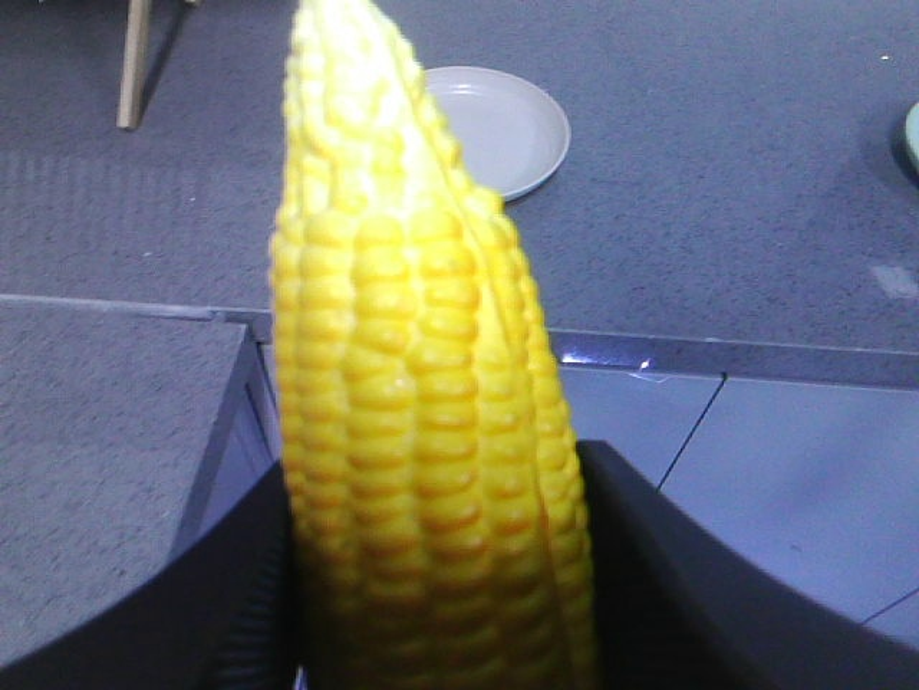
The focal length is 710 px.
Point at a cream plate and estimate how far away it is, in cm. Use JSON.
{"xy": [511, 128], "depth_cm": 73.2}
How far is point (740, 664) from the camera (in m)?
0.06
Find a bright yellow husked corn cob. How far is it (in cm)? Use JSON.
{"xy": [432, 470], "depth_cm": 8.8}
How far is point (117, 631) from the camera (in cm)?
6.9
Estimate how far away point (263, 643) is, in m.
0.07
